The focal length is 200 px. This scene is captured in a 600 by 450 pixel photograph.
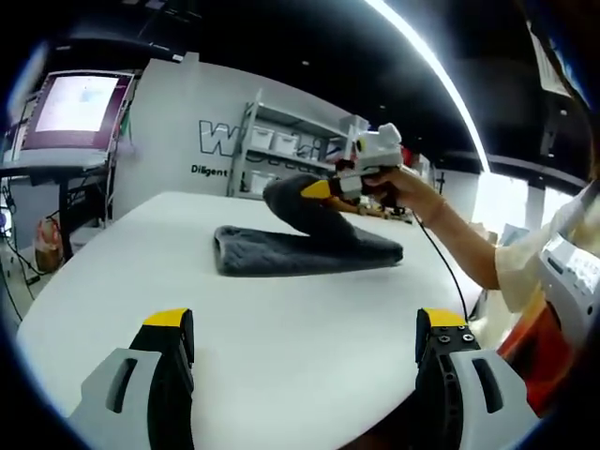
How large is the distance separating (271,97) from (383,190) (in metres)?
3.032

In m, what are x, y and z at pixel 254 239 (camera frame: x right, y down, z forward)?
(-0.083, 0.025, 0.328)

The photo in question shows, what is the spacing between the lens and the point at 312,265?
0.957 feet

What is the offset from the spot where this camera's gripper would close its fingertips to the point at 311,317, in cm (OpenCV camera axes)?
(1.1, 4.1, 5.7)

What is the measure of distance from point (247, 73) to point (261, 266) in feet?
10.544

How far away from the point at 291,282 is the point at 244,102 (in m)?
2.986

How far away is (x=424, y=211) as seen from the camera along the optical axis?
11.88 inches

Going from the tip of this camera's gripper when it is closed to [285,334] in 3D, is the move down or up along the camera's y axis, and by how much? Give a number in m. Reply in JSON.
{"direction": "down", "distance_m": 0.042}

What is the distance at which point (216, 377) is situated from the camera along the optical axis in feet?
0.289

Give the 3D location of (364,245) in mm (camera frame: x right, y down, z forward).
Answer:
(120, 41, 382)

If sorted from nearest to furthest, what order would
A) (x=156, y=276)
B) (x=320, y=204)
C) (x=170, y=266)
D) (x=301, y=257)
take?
(x=156, y=276) → (x=170, y=266) → (x=301, y=257) → (x=320, y=204)

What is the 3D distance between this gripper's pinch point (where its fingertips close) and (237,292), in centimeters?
10.3

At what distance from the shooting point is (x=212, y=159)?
8.000 ft

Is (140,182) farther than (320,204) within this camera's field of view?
Yes

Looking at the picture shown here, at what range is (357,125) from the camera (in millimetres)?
2853

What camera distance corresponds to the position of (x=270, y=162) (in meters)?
2.908

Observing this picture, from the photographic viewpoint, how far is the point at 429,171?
16.503 feet

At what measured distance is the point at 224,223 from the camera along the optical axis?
485mm

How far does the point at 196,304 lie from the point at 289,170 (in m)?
3.094

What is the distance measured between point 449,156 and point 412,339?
19.714 ft

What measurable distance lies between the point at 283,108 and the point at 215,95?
3.598ft

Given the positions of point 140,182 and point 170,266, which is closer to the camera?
point 170,266

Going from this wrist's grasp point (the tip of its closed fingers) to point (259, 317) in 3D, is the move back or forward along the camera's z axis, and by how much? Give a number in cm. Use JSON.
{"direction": "forward", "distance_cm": 4.1}

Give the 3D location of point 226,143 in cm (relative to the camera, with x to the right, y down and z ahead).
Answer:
(-108.2, -112.8, 248.1)

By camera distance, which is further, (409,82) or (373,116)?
(373,116)

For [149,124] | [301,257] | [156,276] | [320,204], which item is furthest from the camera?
[149,124]

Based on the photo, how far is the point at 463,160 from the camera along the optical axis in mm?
4109
